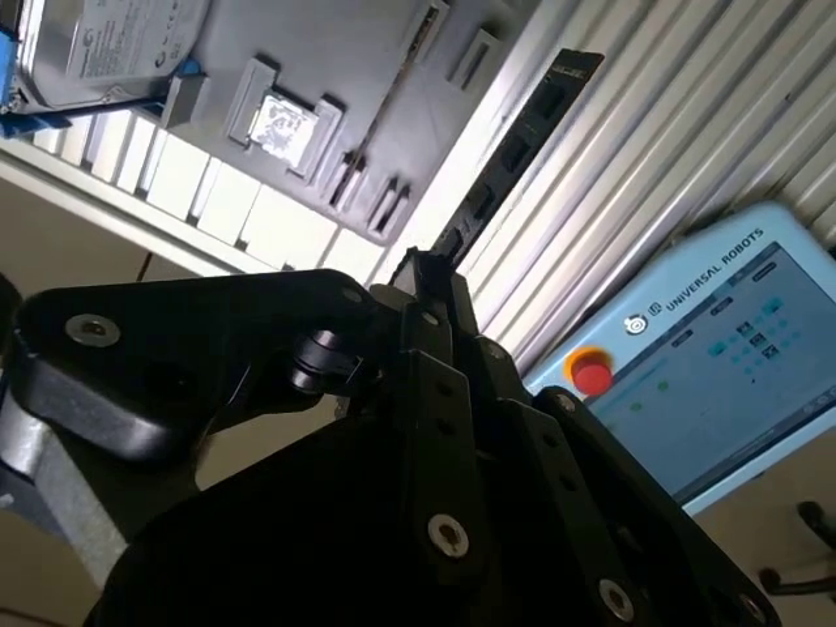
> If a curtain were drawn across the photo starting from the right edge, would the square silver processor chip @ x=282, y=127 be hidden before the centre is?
No
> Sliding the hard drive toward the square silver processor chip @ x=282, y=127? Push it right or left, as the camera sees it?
Right
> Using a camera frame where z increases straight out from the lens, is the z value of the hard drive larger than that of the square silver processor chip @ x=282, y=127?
No
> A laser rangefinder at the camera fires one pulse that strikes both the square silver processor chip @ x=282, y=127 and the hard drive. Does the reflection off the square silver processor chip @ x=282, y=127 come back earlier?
No
